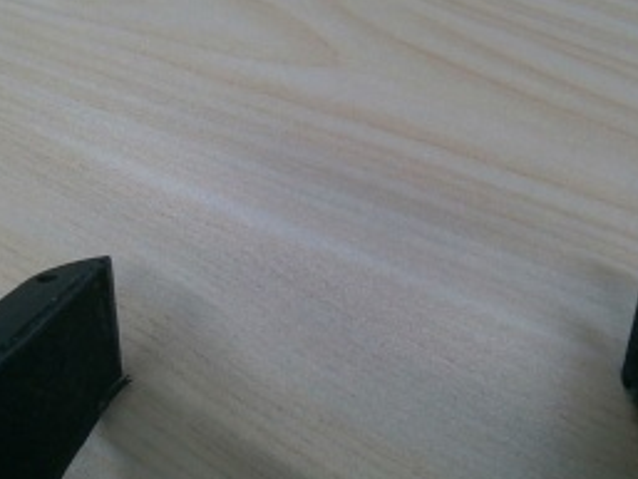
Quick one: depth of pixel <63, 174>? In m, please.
About 0.119m.
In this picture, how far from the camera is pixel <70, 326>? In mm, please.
Close to 71mm.
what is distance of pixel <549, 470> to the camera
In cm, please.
About 9.3cm from the camera.
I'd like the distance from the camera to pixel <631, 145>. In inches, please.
Estimated at 4.9in.
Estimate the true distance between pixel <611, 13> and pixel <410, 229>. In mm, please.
It's about 88mm.
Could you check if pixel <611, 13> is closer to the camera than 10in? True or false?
true
